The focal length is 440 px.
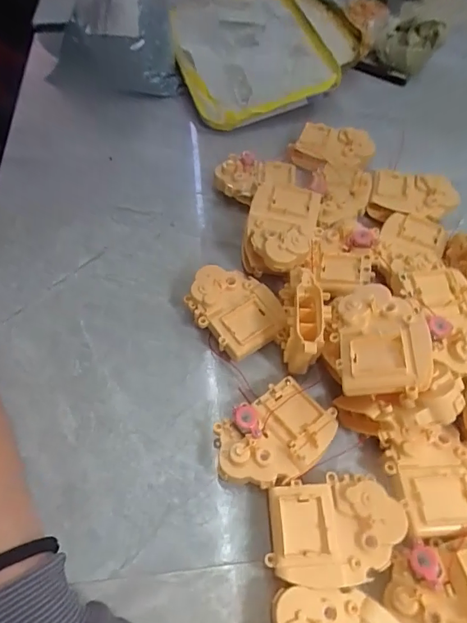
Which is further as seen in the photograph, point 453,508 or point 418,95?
point 418,95

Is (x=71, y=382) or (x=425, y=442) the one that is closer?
(x=425, y=442)

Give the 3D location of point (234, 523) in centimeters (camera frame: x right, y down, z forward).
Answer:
(0.1, 16.9, 34.8)

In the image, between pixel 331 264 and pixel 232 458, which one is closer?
pixel 232 458

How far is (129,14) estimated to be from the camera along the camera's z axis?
56.0cm

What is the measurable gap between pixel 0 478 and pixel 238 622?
196 millimetres

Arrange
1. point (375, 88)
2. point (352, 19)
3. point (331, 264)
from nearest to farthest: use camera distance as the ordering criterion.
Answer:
1. point (331, 264)
2. point (375, 88)
3. point (352, 19)

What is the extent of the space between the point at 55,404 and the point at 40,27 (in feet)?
2.216

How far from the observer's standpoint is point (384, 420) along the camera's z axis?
1.098 ft

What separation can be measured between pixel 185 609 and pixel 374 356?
0.233m

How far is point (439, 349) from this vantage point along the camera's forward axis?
37.0cm

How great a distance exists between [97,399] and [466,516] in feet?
1.033

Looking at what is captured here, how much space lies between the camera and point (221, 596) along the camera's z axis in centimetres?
32.2

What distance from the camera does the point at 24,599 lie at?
245 millimetres

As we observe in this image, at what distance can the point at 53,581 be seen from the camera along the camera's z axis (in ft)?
0.848

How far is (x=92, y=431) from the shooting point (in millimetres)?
384

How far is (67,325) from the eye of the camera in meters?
0.440

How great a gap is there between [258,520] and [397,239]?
1.059ft

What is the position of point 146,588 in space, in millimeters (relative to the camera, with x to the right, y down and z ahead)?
(-64, 204, 322)

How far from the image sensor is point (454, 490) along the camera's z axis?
0.330 metres

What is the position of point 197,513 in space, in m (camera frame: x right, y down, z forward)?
(-0.029, 0.163, 0.351)

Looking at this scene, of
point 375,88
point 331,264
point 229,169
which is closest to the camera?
point 331,264

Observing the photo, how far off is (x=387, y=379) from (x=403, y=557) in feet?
0.428
